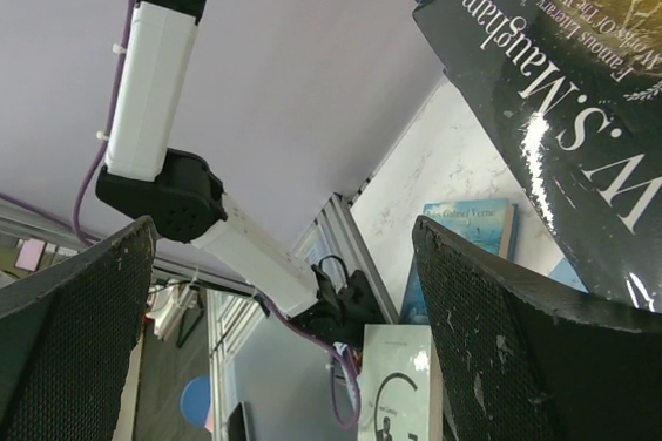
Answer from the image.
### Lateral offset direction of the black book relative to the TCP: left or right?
right

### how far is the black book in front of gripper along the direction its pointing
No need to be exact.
0.02m

